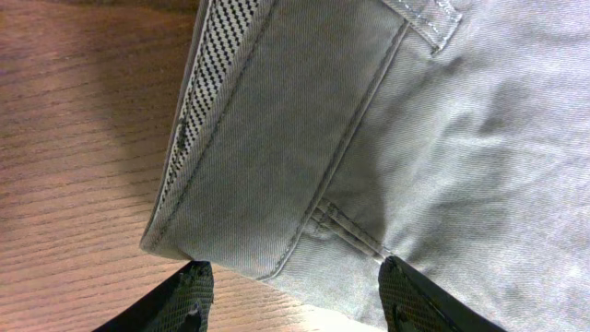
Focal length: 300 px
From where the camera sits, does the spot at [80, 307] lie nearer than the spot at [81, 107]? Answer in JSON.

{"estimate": false}

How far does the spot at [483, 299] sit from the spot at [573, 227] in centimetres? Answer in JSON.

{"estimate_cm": 4.9}

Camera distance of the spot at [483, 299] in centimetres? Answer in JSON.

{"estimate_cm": 13.7}

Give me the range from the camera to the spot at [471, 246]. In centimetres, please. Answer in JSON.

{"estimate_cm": 12.8}

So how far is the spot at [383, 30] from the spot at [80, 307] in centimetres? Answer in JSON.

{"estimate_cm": 15.5}

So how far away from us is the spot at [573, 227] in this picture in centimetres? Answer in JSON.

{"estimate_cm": 12.8}

